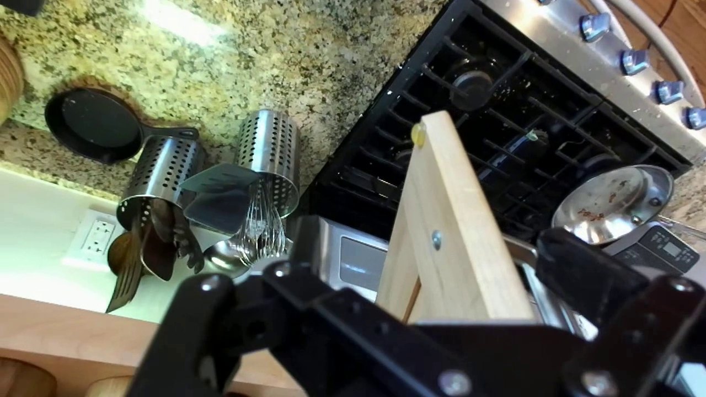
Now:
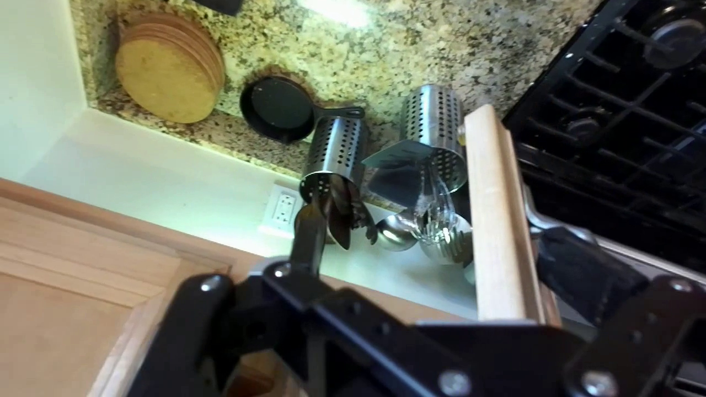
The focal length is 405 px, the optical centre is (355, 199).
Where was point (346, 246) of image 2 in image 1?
[167, 276]
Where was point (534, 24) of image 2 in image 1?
[358, 61]
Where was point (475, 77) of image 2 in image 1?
[310, 106]
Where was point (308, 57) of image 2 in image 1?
[131, 70]
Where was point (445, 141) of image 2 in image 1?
[275, 166]
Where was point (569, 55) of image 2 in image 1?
[389, 92]
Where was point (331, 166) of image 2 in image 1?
[155, 190]
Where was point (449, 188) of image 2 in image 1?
[280, 213]
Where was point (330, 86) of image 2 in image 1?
[159, 104]
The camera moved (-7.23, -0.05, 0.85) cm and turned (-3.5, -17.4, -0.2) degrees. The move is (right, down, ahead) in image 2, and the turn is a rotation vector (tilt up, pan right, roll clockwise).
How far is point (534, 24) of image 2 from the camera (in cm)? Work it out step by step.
Match in image 1: (358, 61)
Lens distortion: small
Corrected for the turn = (358, 61) rotated by (3.5, 17.4, 0.2) degrees = (487, 25)
Shift in x = 487 - 534 = -47 px
Pixels from centre = 487 - 355 = 132 px
Depth = (focal length * move right - pixels from centre * move ahead) / shift = (405 * (-7.23) - 132 * 0.85) / (-47) = (-2928.15 - 112.2) / (-47) = -3040.35 / (-47) = 64.7 cm
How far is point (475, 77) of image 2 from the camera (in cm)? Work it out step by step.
Match in image 1: (310, 106)
Lens distortion: small
Corrected for the turn = (310, 106) rotated by (3.5, 17.4, 0.2) degrees = (435, 78)
Shift in x = 435 - 475 = -40 px
Pixels from centre = 435 - 355 = 80 px
Depth = (focal length * move right - pixels from centre * move ahead) / shift = (405 * (-7.23) - 80 * 0.85) / (-40) = (-2928.15 - 68) / (-40) = -2996.15 / (-40) = 74.9 cm
